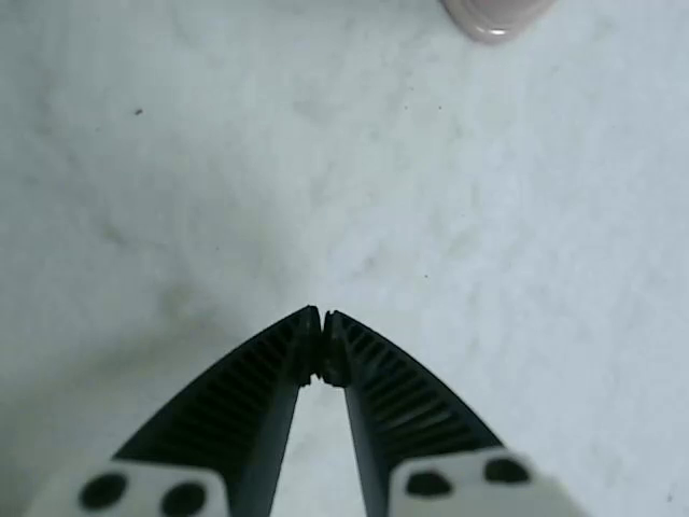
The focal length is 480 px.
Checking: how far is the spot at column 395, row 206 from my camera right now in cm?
17.8 centimetres from the camera.
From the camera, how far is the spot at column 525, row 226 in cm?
Its depth is about 20.3 centimetres.
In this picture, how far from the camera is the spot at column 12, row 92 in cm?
13.1 centimetres.
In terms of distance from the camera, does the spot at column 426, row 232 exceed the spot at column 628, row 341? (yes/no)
no
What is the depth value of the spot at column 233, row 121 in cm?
Approximately 15.5 centimetres.
